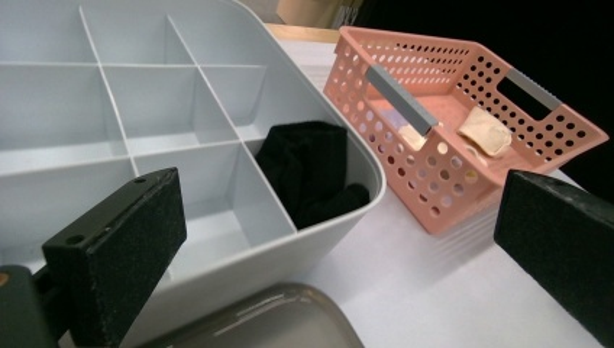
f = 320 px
Prompt: Which is nearer in depth, point (207, 228) or point (452, 68)? Reply in plain English.
Response: Going with point (207, 228).

Prompt: depth from camera for point (168, 102)
In cm, please. Reply in plain English.
Response: Maybe 23.7cm.

Prompt: Which is nearer to the camera, would you say: point (158, 23) or point (346, 196)? Reply in plain English.
Response: Going with point (346, 196).

Prompt: How far does the camera sit from point (426, 154), in cm? Reply in plain English.
Response: It's roughly 25.9cm from the lens.

